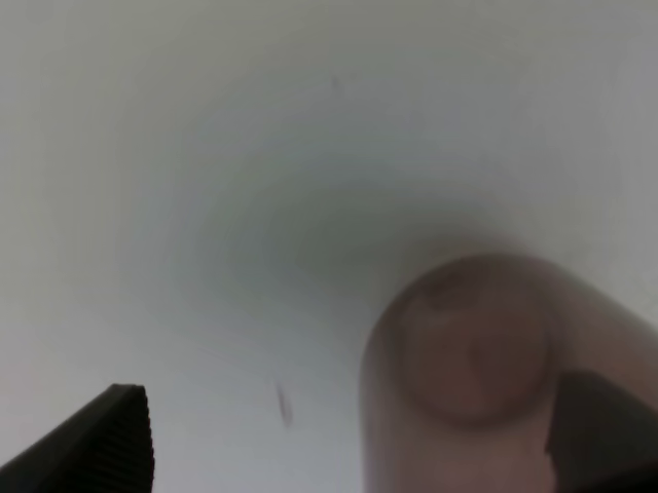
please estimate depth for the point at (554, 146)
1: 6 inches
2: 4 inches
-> 1
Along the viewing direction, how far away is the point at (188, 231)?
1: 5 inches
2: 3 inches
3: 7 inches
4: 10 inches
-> 3
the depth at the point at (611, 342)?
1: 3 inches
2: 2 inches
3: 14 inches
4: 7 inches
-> 4
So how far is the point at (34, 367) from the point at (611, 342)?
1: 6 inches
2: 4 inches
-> 1
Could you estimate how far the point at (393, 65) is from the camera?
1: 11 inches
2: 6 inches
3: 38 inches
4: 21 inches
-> 2
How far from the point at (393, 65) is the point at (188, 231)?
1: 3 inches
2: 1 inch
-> 1
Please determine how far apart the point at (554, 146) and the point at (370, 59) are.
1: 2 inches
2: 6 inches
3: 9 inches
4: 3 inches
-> 1
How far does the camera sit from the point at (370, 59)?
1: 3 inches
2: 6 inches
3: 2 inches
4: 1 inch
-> 2
